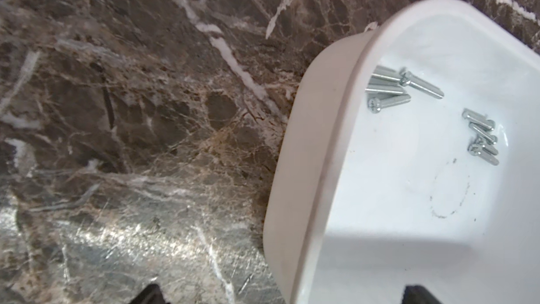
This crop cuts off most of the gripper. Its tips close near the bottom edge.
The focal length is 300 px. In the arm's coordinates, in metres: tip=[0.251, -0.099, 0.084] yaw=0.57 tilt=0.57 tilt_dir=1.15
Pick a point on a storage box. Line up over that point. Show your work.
Storage box: pixel (285, 190)
Going straight down, the gripper lands at: (222, 212)
Error right in the picture: about 0.024 m
Error up in the picture: about 0.015 m
Picture right, in the arm's axes = (cos(yaw), sin(yaw)) = (cos(0.57), sin(0.57)) = (0.842, 0.540)
Picture up, in the arm's axes = (-sin(yaw), cos(yaw)) = (-0.540, 0.842)
Move = error right * picture right + error up * picture up = 0.024 * (0.842, 0.540) + 0.015 * (-0.540, 0.842) = (0.012, 0.026) m
Target = tip + move = (0.251, -0.099) + (0.012, 0.026) = (0.263, -0.073) m
Length of the move = sqrt(0.012^2 + 0.026^2) = 0.029 m
Lined up before moving (within 0.02 m)? 0.029 >= 0.02, so no
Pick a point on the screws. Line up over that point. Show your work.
Screws: pixel (397, 89)
Going straight down, the gripper lands at: (222, 212)
Error right in the picture: about 0.115 m
Error up in the picture: about 0.059 m
Picture right, in the arm's axes = (cos(yaw), sin(yaw)) = (cos(0.57), sin(0.57)) = (0.842, 0.540)
Picture up, in the arm's axes = (-sin(yaw), cos(yaw)) = (-0.540, 0.842)
Move = error right * picture right + error up * picture up = 0.115 * (0.842, 0.540) + 0.059 * (-0.540, 0.842) = (0.065, 0.112) m
Target = tip + move = (0.251, -0.099) + (0.065, 0.112) = (0.316, 0.013) m
Length of the move = sqrt(0.065^2 + 0.112^2) = 0.129 m
Lined up before moving (within 0.02 m)? 0.129 >= 0.02, so no
